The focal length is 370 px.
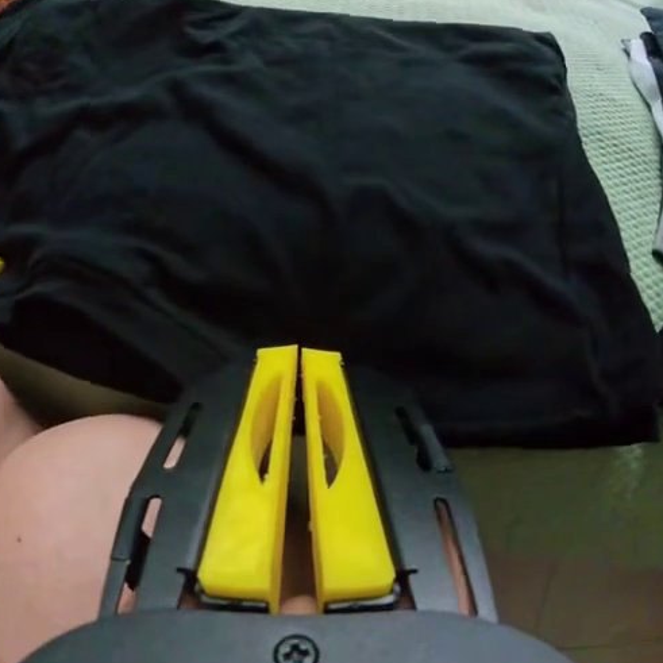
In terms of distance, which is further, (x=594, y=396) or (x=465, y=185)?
(x=465, y=185)

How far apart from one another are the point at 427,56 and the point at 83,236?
0.820 ft

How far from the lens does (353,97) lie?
0.207 meters

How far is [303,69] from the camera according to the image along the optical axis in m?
0.218

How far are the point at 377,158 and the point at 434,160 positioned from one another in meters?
0.030

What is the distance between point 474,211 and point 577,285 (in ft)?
0.197

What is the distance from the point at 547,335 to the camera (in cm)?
14.8

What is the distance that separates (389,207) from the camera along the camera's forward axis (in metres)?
0.177

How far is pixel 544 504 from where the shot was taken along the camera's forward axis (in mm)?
158

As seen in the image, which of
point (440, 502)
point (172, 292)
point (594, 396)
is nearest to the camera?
point (440, 502)

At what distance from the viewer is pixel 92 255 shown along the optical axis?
172 mm

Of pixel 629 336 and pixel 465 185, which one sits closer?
pixel 629 336

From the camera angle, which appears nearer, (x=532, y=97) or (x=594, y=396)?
(x=594, y=396)

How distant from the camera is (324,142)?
0.194m

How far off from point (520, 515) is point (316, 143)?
222 millimetres

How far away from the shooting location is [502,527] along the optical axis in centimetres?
16.5

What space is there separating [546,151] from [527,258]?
74mm

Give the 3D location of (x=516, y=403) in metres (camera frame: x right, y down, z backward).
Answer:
(0.078, 0.028, -0.144)

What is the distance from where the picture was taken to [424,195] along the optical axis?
0.179m

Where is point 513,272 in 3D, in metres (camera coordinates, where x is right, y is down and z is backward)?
(0.083, -0.028, -0.160)

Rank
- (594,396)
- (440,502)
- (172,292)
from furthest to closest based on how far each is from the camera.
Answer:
(172,292) → (594,396) → (440,502)

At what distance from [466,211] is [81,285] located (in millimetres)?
197

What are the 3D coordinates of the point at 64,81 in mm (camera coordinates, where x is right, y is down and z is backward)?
(-209, -206, -217)
